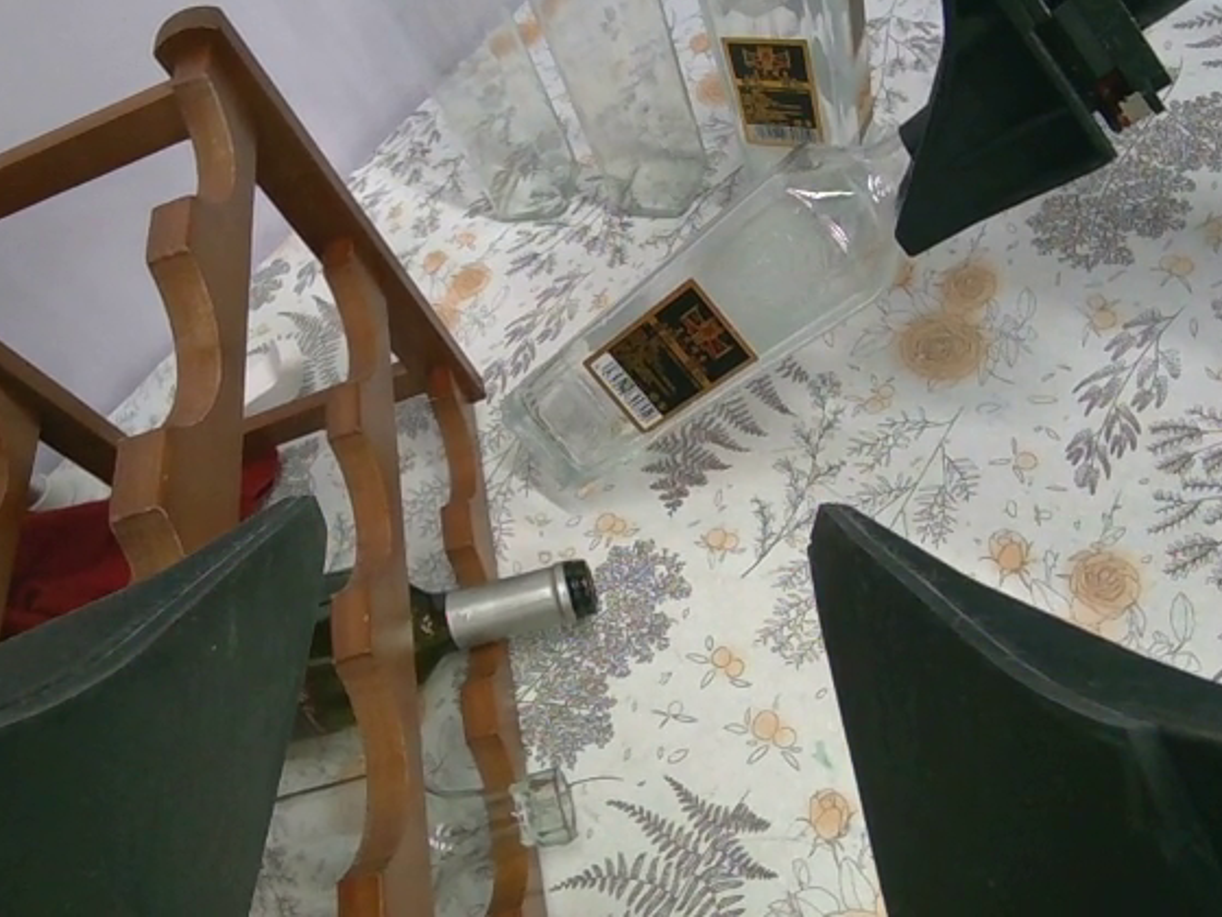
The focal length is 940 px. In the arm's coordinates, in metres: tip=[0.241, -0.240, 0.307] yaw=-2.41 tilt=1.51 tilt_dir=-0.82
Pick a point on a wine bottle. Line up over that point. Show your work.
Wine bottle: pixel (531, 601)
Where the gripper would land: (810, 861)
Error right in the image ~ -0.108 m
Error up in the image ~ 0.110 m
Image right, in the arm's axes = (cos(yaw), sin(yaw)) = (cos(-2.41), sin(-2.41)) = (-0.744, -0.668)
Image up, in the arm's axes = (-sin(yaw), cos(yaw)) = (0.668, -0.744)
Move = error right * image right + error up * image up = -0.108 * (-0.744, -0.668) + 0.110 * (0.668, -0.744) = (0.154, -0.010) m
Goal = tip + move = (0.241, -0.240) + (0.154, -0.010) = (0.395, -0.250) m
Length of the move = sqrt(0.154**2 + (-0.010)**2) = 0.154 m
Lined up before moving (within 0.02 m)? 0.154 >= 0.02, so no
